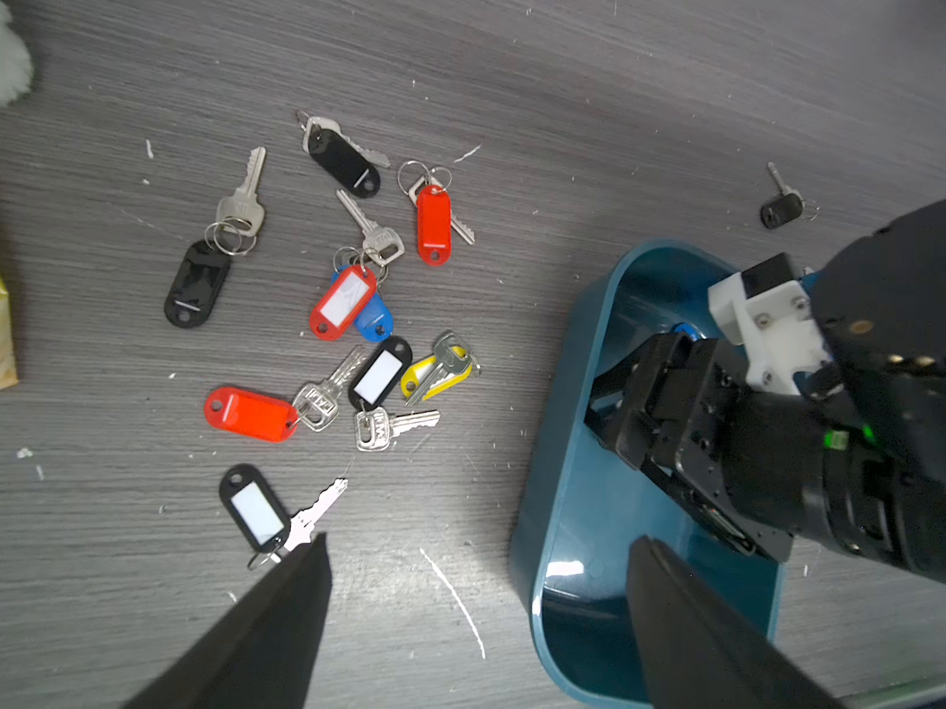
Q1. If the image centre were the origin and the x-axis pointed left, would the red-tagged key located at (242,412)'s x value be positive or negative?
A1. positive

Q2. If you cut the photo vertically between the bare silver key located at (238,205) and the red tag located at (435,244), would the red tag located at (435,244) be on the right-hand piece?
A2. yes

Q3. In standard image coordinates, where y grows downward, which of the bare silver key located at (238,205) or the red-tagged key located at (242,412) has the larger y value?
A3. the red-tagged key

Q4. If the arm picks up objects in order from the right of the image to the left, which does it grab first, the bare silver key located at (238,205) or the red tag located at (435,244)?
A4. the red tag

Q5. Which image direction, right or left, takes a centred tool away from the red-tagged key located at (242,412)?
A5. right

